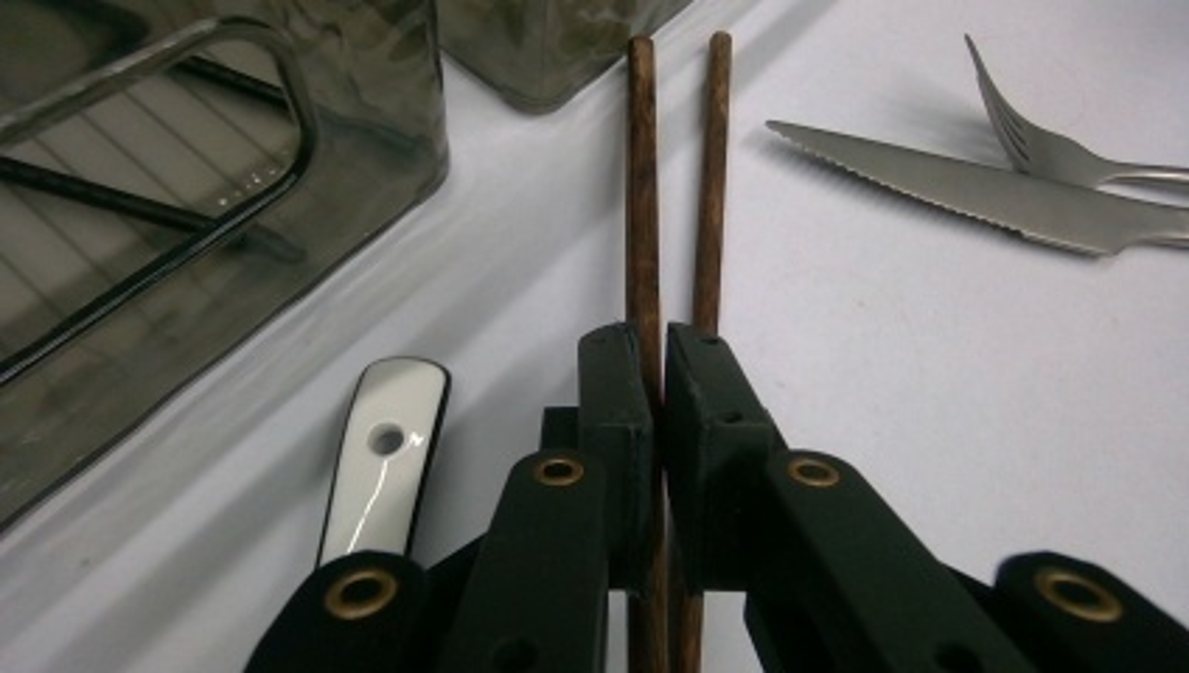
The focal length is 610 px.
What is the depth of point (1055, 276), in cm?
15.8
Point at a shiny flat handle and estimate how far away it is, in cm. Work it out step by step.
Location: (379, 461)
Endpoints: (340, 454), (424, 475)
Span in the image = sqrt((424 - 340)^2 + (475 - 454)^2) = 87 px
True span: about 1.5 cm
Depth = focal length * true span / span in the image = 610 * 1.5 / 87 = 10.5 cm
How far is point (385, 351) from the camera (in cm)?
12.8
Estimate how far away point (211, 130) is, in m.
0.141
